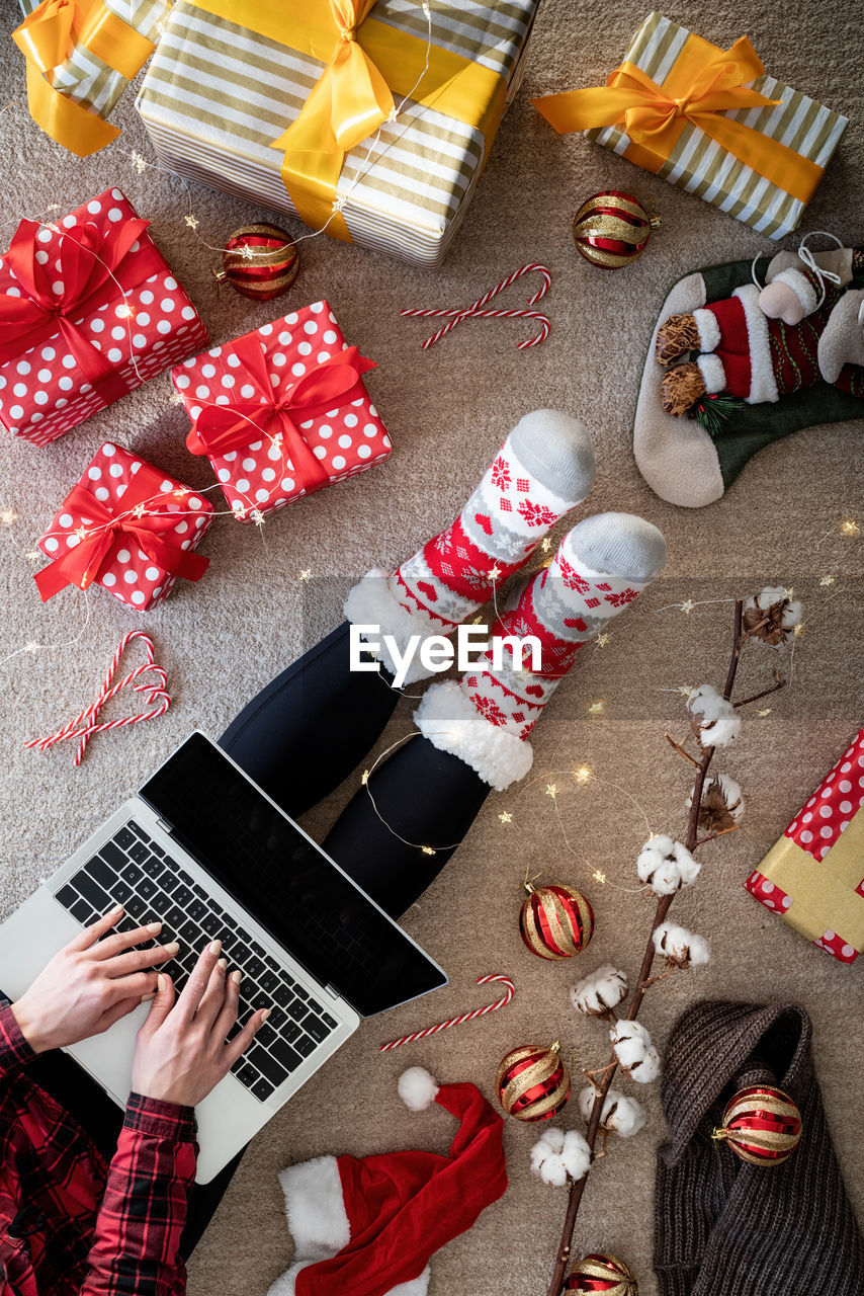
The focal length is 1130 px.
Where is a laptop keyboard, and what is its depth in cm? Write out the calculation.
Location: (193, 929)
Edges: (100, 849), (308, 1054)
Size in the image = √((308 - 100)² + (1054 - 849)²) = 292 px
Real size ≈ 26.0 cm
Depth = focal length · real size / size in the image = 1130 · 26.0 / 292 = 100.6 cm
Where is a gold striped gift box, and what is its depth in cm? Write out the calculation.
Location: (720, 163)
Edges: (624, 57), (803, 203)
Size in the image = √((803 - 624)² + (203 - 57)²) = 231 px
Real size ≈ 23.6 cm
Depth = focal length · real size / size in the image = 1130 · 23.6 / 231 = 115.4 cm
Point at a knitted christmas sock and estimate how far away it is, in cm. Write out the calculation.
Location: (482, 537)
Edges: (378, 656), (586, 430)
Size in the image = √((586 - 378)² + (656 - 430)²) = 307 px
Real size ≈ 29.7 cm
Depth = focal length · real size / size in the image = 1130 · 29.7 / 307 = 109.3 cm
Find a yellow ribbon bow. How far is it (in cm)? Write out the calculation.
Location: (685, 106)
Edges: (535, 98), (821, 169)
Size in the image = √((821 - 535)² + (169 - 98)²) = 295 px
Real size ≈ 29.2 cm
Depth = focal length · real size / size in the image = 1130 · 29.2 / 295 = 111.9 cm
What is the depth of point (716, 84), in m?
1.097
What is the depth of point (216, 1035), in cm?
95.9
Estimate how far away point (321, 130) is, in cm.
103.5
